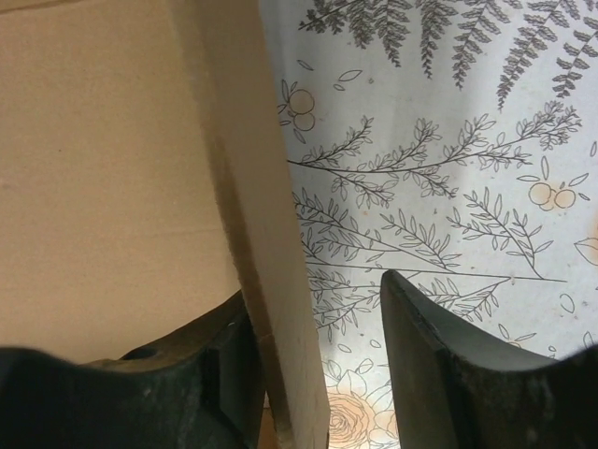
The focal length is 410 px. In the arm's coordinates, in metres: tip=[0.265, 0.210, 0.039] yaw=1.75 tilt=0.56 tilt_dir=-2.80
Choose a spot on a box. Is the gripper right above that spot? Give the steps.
Box: pixel (113, 210)
Where the gripper would land: (337, 245)
Offset right in the picture ≈ -0.095 m
Offset up in the picture ≈ 0.018 m
Picture right, in the arm's axes = (cos(yaw), sin(yaw)) = (cos(1.75), sin(1.75)) = (-0.178, 0.984)
Picture up, in the arm's axes = (-sin(yaw), cos(yaw)) = (-0.984, -0.178)
Move = offset right · picture right + offset up · picture up = -0.095 · (-0.178, 0.984) + 0.018 · (-0.984, -0.178) = (-0.001, -0.097) m
New position = tip + move = (0.265, 0.210) + (-0.001, -0.097) = (0.264, 0.113) m
Length of the move = √((-0.001)² + (-0.097)²) = 0.097 m
Lined up (within 0.02 m)? 0.097 ≥ 0.02, so no
